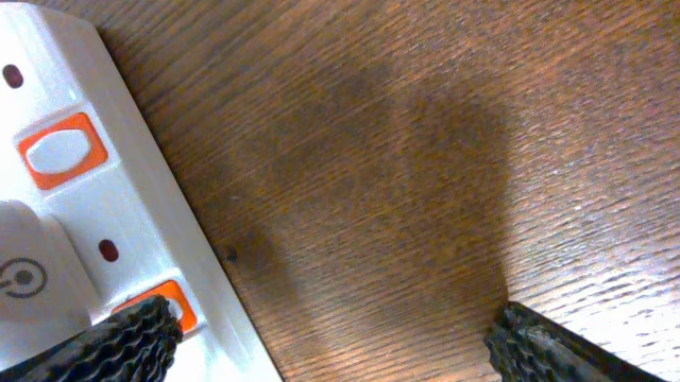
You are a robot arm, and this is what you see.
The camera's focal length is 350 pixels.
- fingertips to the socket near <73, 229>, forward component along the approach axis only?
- 1.1 centimetres
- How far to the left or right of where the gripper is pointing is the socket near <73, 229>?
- left: 7.4 centimetres
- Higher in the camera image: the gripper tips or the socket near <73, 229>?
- the socket near <73, 229>
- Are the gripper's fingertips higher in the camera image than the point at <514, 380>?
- yes
